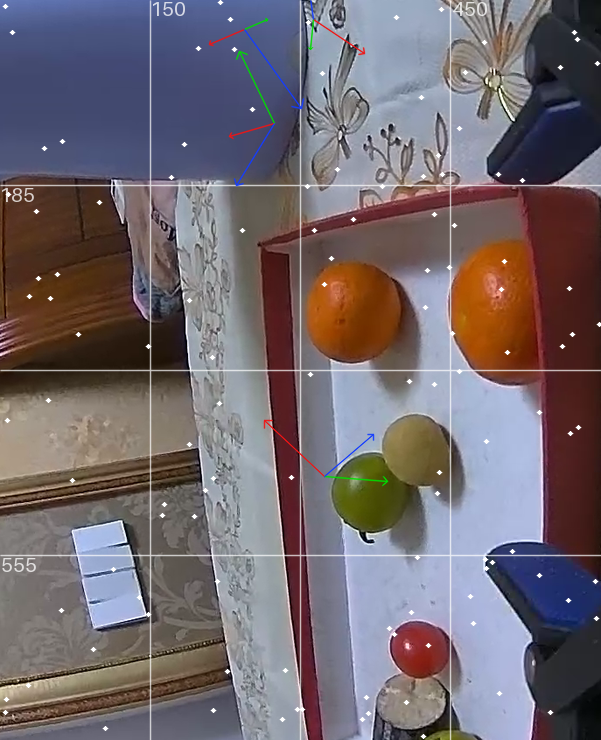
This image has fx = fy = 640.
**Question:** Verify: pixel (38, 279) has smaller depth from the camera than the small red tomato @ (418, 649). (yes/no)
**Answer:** no

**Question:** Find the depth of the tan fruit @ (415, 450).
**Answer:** about 9.8in

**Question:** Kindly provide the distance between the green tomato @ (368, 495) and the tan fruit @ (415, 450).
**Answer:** about 1.6in

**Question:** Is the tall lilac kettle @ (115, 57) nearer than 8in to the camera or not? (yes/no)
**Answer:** no

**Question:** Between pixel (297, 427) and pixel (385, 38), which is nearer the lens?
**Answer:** pixel (385, 38)

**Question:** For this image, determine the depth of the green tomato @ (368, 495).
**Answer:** about 10.9in

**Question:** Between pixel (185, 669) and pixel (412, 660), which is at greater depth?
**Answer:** pixel (185, 669)

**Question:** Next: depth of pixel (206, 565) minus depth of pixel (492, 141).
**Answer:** about 32.9in

